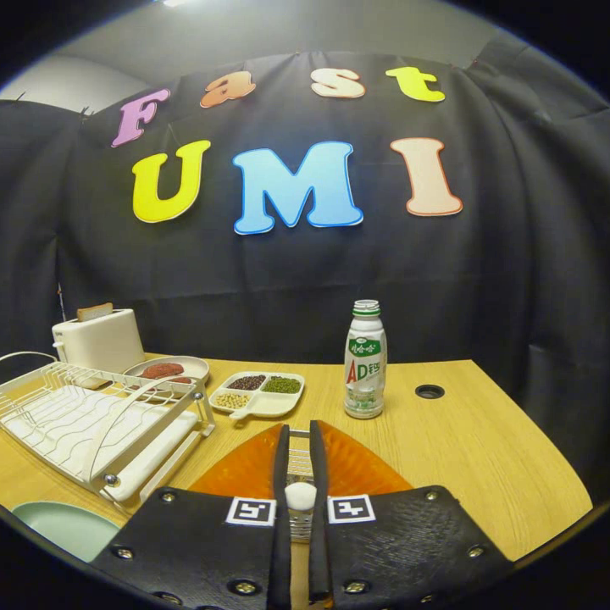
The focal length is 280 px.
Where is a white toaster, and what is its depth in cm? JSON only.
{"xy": [98, 340], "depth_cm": 47.8}
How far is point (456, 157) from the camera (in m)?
0.575
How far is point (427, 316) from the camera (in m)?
0.678
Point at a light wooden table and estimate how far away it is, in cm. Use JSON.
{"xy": [481, 457], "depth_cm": 24.7}
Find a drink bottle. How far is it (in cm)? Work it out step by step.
Location: (363, 360)
Opposite edges: (344, 359), (386, 359)
Size in the image = 386 - 344 = 42 px
Physical size: about 5.9 cm
Distance = focal length * physical size / size in the image = 280 * 5.9 / 42 = 39.3 cm
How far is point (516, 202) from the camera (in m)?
0.537
